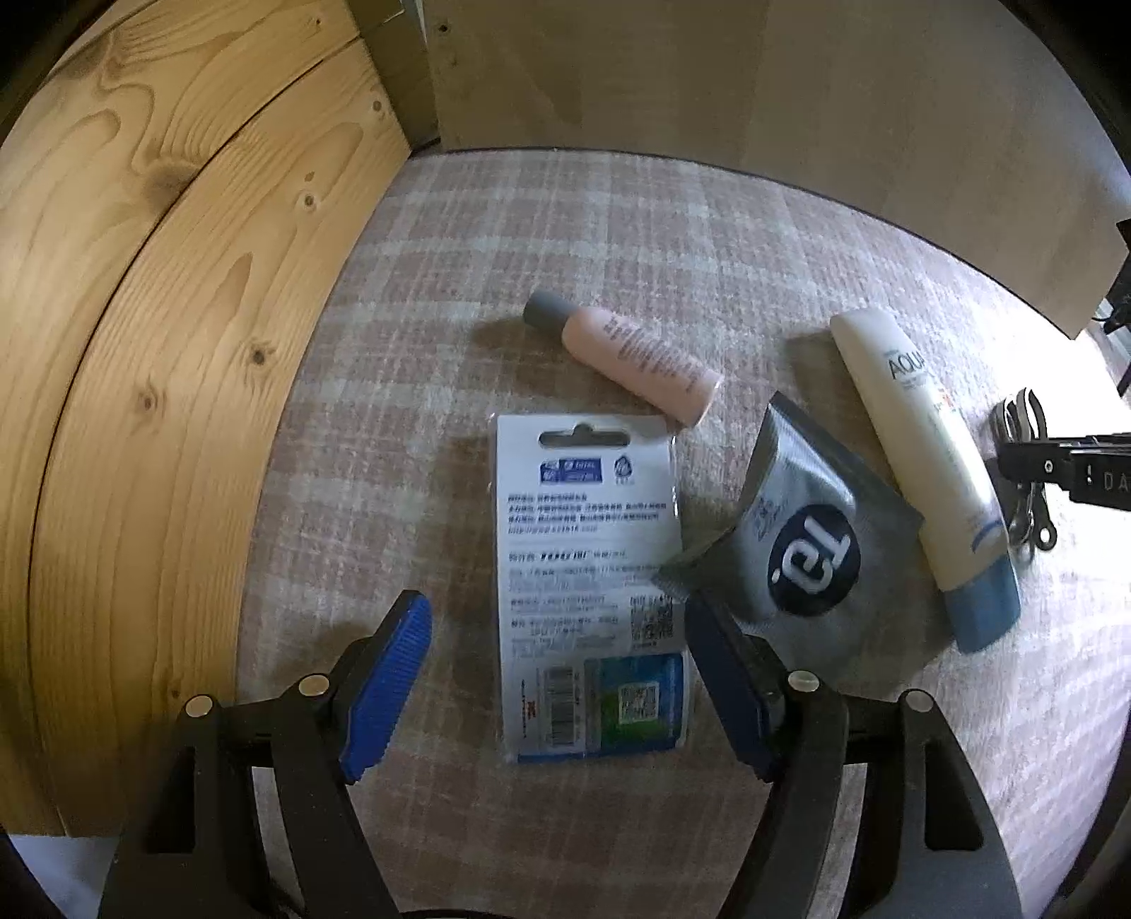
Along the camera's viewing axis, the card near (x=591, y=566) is 4 inches out.
